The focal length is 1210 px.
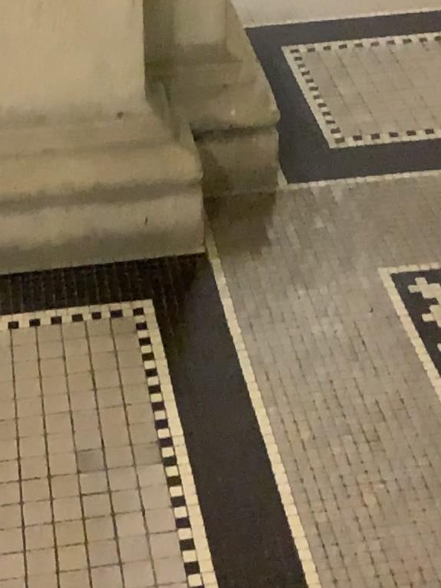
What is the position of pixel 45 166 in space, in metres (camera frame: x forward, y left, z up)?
(2.20, 0.32, 0.23)

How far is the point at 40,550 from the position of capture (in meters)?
1.79

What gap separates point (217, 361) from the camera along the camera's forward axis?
82.8 inches

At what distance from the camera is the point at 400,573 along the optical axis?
1763mm

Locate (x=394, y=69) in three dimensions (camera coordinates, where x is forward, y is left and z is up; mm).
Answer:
(2929, -421, 542)

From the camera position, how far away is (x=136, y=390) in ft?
6.74

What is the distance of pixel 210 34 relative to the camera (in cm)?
235

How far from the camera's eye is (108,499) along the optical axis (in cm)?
187

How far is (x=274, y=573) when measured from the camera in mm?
1754

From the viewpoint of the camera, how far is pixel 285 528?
71.6 inches

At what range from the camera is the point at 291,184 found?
8.27 feet
